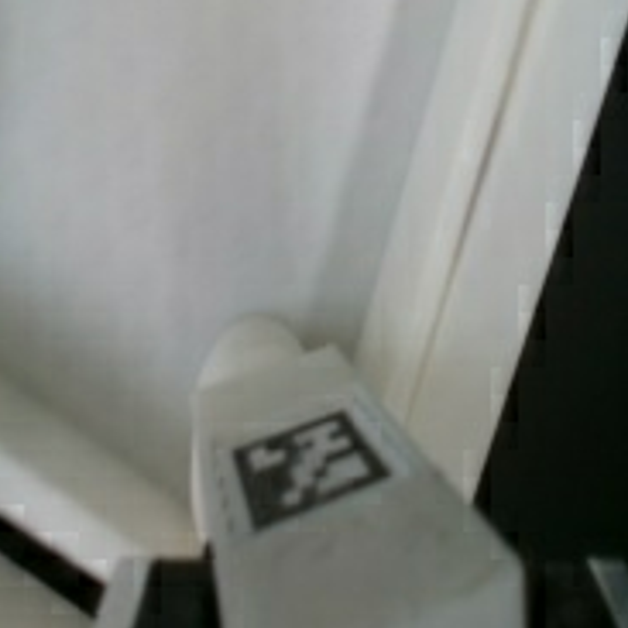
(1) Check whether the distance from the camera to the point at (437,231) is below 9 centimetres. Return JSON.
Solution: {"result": false}
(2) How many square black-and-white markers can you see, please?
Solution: One marker
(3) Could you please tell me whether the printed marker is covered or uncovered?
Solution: The printed marker is uncovered.
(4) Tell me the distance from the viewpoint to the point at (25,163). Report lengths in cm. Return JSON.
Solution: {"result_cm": 12.7}
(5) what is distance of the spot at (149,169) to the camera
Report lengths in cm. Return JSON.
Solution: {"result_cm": 13.3}
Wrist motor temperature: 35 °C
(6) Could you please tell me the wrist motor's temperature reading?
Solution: 35 °C
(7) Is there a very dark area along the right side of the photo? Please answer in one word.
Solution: Yes
